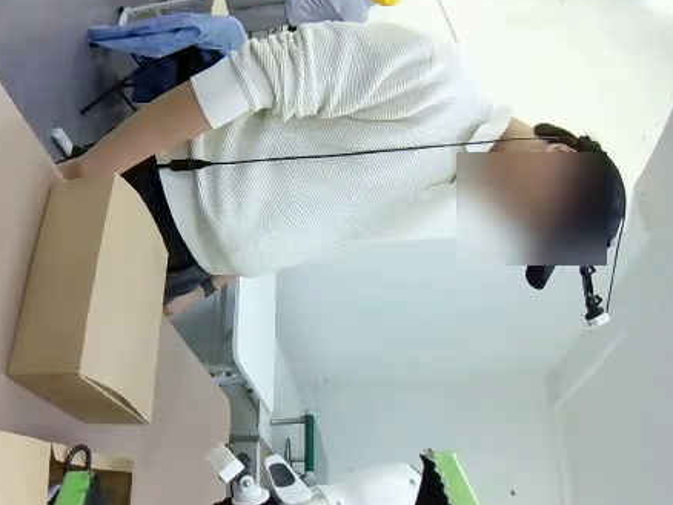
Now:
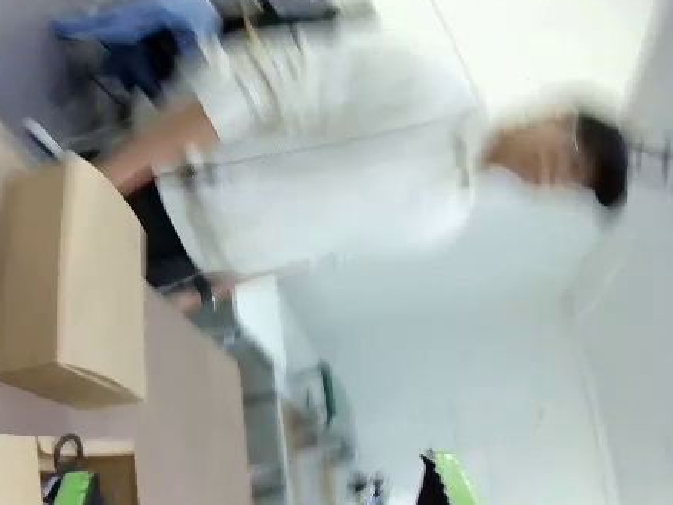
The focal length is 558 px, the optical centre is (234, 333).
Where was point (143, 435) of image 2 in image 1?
[143, 457]
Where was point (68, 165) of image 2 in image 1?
[112, 185]
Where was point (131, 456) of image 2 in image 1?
[129, 475]
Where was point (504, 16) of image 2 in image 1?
[532, 96]
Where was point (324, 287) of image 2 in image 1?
[318, 339]
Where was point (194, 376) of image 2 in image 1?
[189, 408]
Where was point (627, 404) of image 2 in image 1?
[601, 491]
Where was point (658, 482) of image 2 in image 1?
out of view
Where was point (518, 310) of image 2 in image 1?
[504, 387]
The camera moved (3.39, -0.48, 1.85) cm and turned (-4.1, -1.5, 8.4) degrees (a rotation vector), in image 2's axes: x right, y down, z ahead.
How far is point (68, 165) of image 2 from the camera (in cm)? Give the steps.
Match in image 1: (112, 185)
Lens distortion: too large to triangulate
Estimated depth ≈ 56.9 cm
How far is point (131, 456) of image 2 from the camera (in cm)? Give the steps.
Match in image 1: (129, 475)
Lens distortion: small
Corrected for the turn = (129, 475) rotated by (4.1, 1.5, -8.4) degrees = (164, 445)
Shift in x = 164 - 131 = 33 px
Pixels from centre = 164 - 234 = -70 px
Depth = (focal length · move right - pixels from centre · move ahead) / shift = (558 · 3.39 - (-70) · 1.85) / 33 = (1891.62 - (-129.5)) / 33 = 2021.12 / 33 = 61.2 cm
